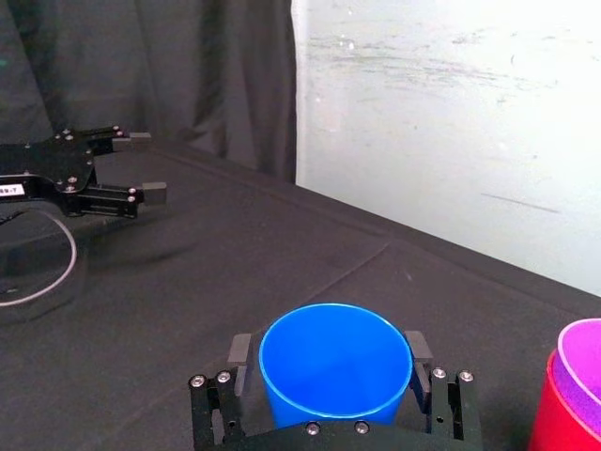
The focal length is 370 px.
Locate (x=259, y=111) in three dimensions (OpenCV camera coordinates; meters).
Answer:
(-0.100, -0.271, 0.833)

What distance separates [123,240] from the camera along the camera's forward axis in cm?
40.3

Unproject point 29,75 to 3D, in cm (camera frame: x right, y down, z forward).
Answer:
(-45.2, -25.7, 60.4)

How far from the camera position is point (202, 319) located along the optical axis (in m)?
0.292

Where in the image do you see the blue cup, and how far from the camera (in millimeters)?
(335, 362), 196 millimeters

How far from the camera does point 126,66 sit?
26.92 inches

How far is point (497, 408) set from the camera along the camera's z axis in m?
0.224

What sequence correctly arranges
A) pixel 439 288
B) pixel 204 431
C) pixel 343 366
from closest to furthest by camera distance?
pixel 204 431 → pixel 343 366 → pixel 439 288

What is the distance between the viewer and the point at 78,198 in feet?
0.906

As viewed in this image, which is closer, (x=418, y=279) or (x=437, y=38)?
(x=418, y=279)

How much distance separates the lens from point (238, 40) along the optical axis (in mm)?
761

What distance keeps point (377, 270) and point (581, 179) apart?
40.1 centimetres

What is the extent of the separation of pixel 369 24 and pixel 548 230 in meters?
0.480

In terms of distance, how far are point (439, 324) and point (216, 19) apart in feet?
2.353

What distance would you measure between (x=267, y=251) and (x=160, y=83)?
0.525 metres

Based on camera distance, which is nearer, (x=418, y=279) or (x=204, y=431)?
(x=204, y=431)

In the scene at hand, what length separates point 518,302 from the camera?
0.313m

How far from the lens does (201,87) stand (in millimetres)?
769
